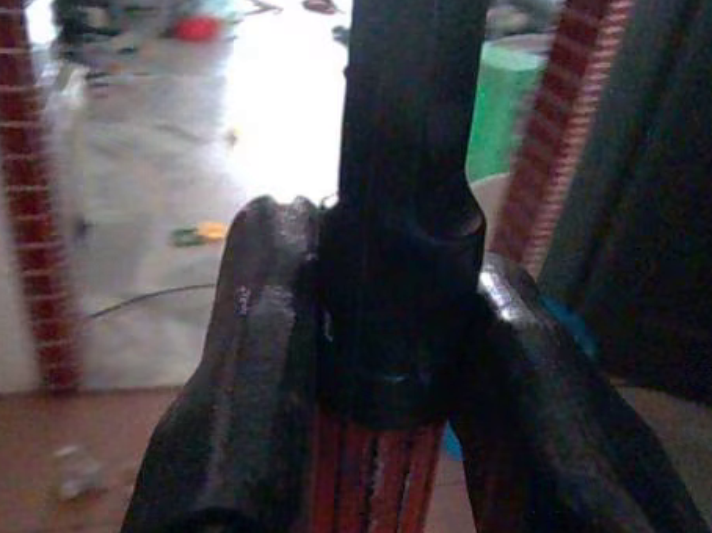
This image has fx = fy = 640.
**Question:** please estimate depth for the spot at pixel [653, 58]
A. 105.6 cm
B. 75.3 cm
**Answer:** A. 105.6 cm

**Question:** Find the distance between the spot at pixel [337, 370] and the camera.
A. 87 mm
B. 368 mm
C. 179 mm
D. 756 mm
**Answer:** A. 87 mm

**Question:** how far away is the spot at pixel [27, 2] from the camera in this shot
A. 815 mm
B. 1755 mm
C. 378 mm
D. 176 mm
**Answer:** A. 815 mm

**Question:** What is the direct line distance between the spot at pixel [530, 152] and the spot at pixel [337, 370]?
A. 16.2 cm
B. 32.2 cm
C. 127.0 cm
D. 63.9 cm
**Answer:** C. 127.0 cm

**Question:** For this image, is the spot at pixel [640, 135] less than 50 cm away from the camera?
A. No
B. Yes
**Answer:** A. No

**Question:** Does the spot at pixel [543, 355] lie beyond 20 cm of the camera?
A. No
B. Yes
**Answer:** A. No

